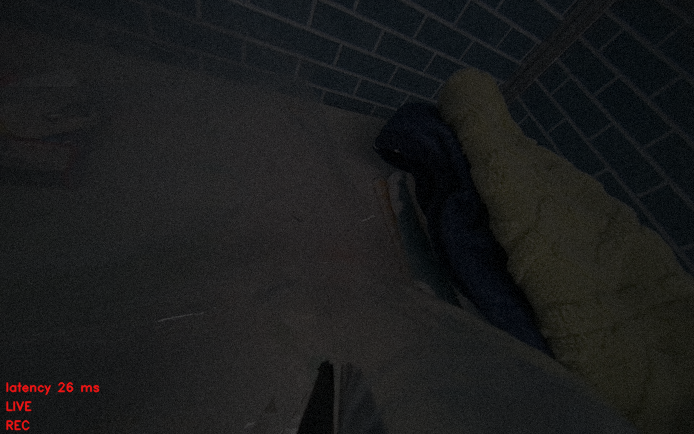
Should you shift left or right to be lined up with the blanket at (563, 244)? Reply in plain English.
To grasp the blanket at (563, 244), the jaws have to slide right.
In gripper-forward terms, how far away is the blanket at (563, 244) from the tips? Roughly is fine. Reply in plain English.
The blanket at (563, 244) lies ahead of the gripper tips, along the gripper axis, by 0.11 metres.
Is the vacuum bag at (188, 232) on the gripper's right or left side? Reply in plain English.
To reach the vacuum bag at (188, 232), the hand has to go left.
